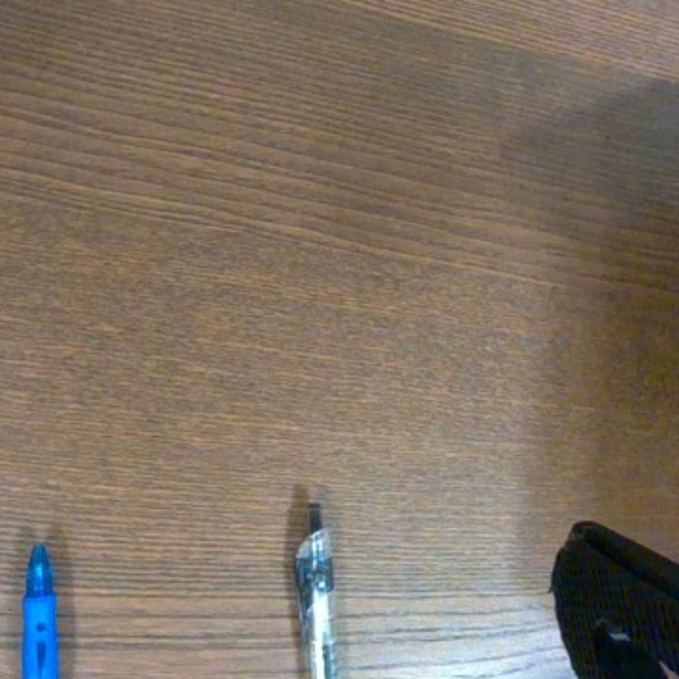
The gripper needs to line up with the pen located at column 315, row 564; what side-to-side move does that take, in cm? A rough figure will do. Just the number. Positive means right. +2
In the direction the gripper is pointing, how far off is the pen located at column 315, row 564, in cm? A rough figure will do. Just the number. 10
